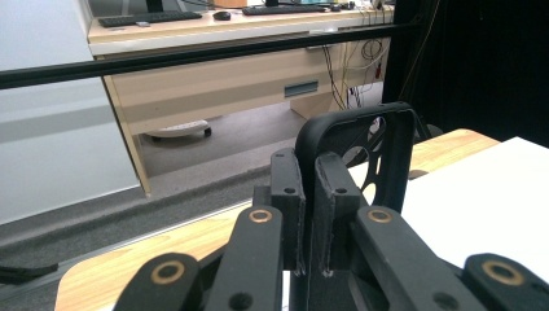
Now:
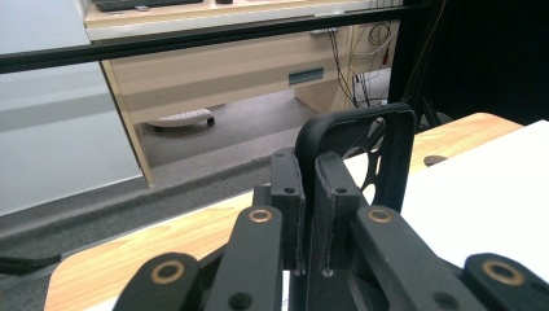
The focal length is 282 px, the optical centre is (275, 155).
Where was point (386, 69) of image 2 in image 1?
[379, 82]
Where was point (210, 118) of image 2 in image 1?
[207, 129]
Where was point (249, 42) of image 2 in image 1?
[246, 56]
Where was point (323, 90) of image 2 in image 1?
[317, 102]
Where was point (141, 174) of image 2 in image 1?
[139, 184]
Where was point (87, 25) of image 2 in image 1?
[90, 40]
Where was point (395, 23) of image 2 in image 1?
[387, 39]
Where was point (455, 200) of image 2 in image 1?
[432, 212]
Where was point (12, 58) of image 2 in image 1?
[19, 74]
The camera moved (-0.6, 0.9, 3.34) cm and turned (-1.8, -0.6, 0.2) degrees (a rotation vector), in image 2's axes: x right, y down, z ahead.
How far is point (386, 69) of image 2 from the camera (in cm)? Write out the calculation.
In image 1: (379, 82)
Lens distortion: small
With the camera's turn undone = (379, 82) rotated by (1.8, 0.6, -0.2) degrees = (383, 72)
Disparity in x = 383 - 386 = -3 px, too small to triangulate
Estimated depth ≈ 173.4 cm
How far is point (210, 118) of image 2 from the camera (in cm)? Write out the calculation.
In image 1: (207, 129)
Lens distortion: small
With the camera's turn undone = (207, 129) rotated by (1.8, 0.6, -0.2) degrees = (210, 120)
Disparity in y = 120 - 118 = 2 px, too small to triangulate
Estimated depth ≈ 186.3 cm
